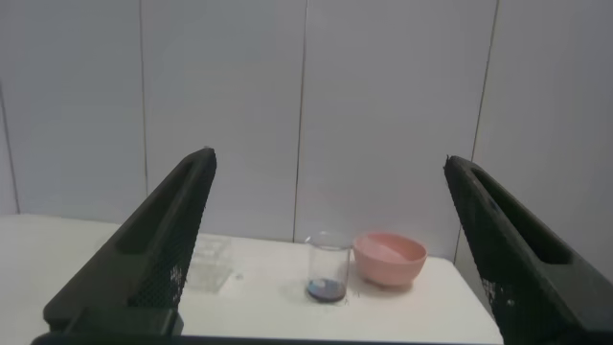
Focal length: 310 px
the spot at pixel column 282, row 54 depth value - 0.71 metres
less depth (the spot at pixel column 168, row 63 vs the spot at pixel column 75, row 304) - the spot at pixel column 75, row 304
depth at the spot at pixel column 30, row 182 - 0.86 metres
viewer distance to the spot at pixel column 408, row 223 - 0.76 metres
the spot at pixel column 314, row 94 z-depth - 0.72 metres
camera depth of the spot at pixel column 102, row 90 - 0.78 metres
